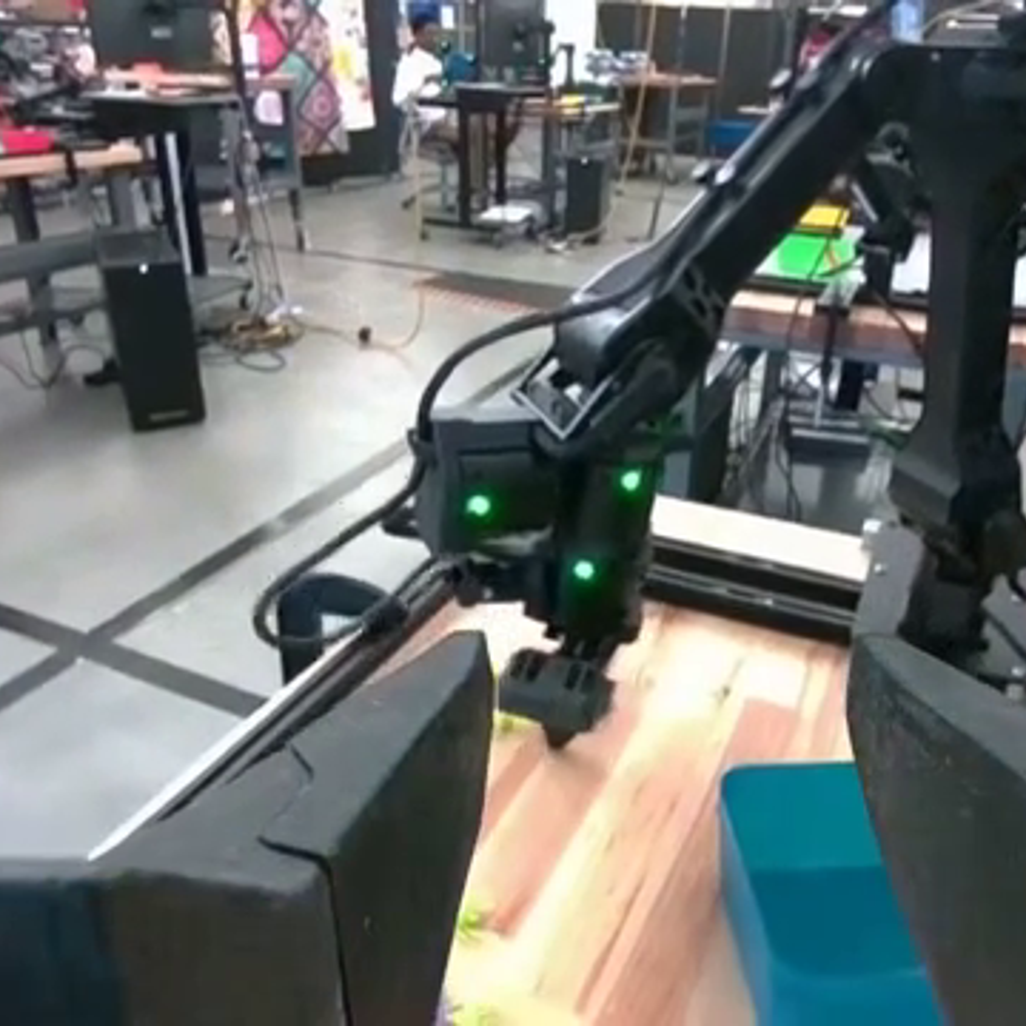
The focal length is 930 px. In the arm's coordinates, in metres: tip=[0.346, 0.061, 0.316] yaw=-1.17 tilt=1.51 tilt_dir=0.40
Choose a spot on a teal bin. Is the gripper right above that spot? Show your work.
Teal bin: pixel (822, 910)
Where the gripper would land: below the image
Offset right in the image ≈ 0.121 m
Offset up in the image ≈ 0.265 m
Image right, in the arm's axes = (cos(yaw), sin(yaw)) = (cos(-1.17), sin(-1.17)) = (0.390, -0.921)
Image up, in the arm's axes = (-sin(yaw), cos(yaw)) = (0.921, 0.390)
Move = offset right × image right + offset up × image up = 0.121 × (0.390, -0.921) + 0.265 × (0.921, 0.390) = (0.291, -0.008) m
Goal = tip + move = (0.346, 0.061) + (0.291, -0.008) = (0.637, 0.053) m
Distance to move = √(0.291² + (-0.008)²) = 0.291 m
Lined up (within 0.02 m)? 0.291 ≥ 0.02, so no
